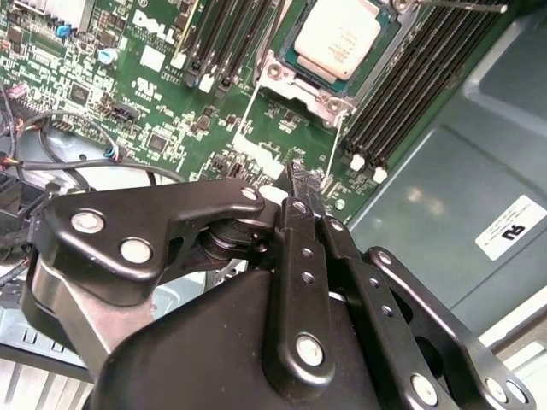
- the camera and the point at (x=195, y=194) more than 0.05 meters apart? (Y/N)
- Y
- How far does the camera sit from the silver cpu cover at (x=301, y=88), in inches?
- 8.6 inches
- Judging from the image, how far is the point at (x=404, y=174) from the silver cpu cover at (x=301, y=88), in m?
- 0.098 meters
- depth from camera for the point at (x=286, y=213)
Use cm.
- 11.8 centimeters
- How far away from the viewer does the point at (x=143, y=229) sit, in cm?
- 7.8 centimeters
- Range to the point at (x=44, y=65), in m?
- 0.216 meters
